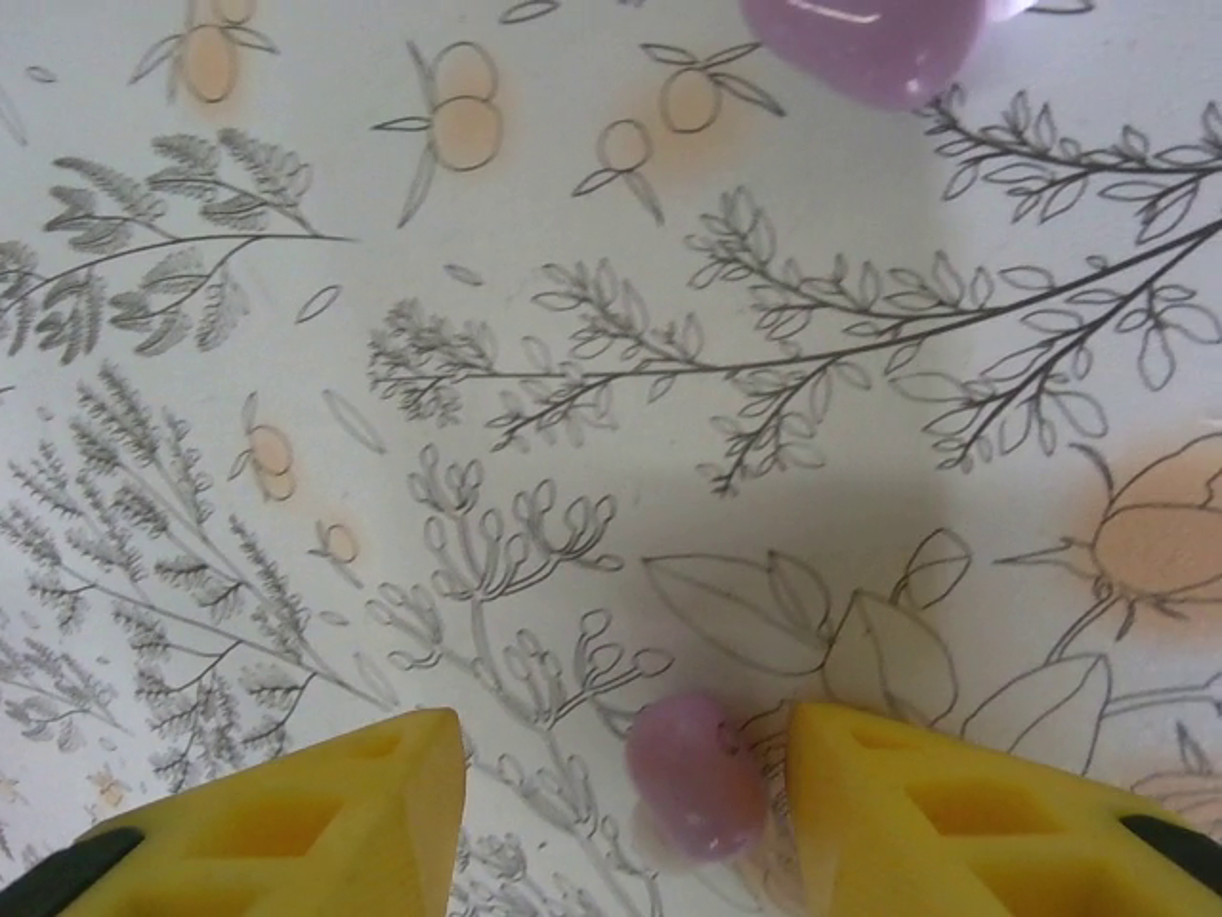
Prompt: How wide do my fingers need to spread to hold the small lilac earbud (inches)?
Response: around 0.6 inches

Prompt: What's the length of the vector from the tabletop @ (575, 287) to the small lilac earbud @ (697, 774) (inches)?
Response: around 2.6 inches

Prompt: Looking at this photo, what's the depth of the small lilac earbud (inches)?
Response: around 3.9 inches

